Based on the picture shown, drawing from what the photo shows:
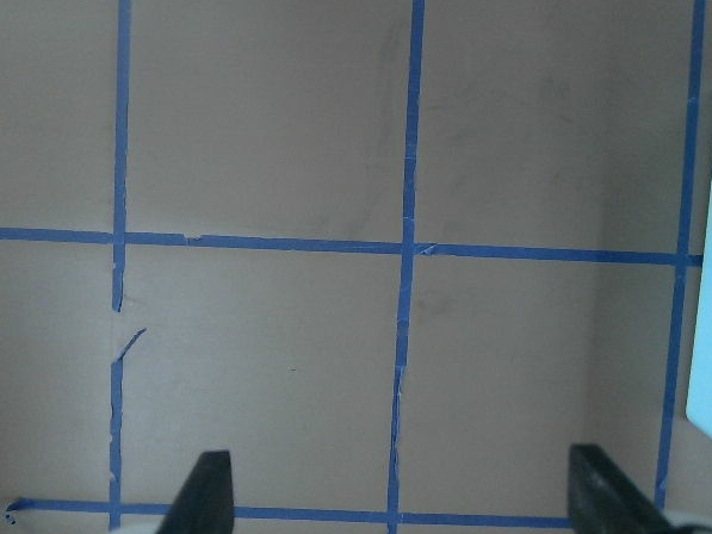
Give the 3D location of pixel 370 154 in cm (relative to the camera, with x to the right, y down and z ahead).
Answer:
(1.2, -9.6, 46.6)

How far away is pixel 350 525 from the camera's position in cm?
49.8

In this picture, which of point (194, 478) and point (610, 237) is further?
point (610, 237)

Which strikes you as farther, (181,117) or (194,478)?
(181,117)

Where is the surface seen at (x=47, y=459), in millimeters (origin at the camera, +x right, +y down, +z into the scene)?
(-273, 170, 490)

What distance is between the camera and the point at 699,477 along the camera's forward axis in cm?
49.5

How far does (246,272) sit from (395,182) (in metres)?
0.149

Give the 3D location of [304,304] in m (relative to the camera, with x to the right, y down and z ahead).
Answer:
(-0.044, 0.032, 0.479)

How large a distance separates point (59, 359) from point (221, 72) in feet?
0.934

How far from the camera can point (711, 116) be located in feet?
1.522

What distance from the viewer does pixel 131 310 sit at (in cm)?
47.8

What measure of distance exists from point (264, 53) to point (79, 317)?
0.276 m

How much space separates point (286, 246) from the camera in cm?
47.4

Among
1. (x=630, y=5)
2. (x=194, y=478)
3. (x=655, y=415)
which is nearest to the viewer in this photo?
(x=194, y=478)

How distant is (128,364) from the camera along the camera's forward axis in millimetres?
483

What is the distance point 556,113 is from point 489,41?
0.273 ft

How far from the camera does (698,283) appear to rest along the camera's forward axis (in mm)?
478

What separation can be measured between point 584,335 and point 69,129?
1.561ft

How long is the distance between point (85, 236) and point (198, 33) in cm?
19.6

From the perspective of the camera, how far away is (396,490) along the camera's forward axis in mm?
495

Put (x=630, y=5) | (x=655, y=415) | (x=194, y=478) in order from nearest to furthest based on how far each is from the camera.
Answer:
(x=194, y=478) < (x=630, y=5) < (x=655, y=415)

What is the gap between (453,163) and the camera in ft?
1.533
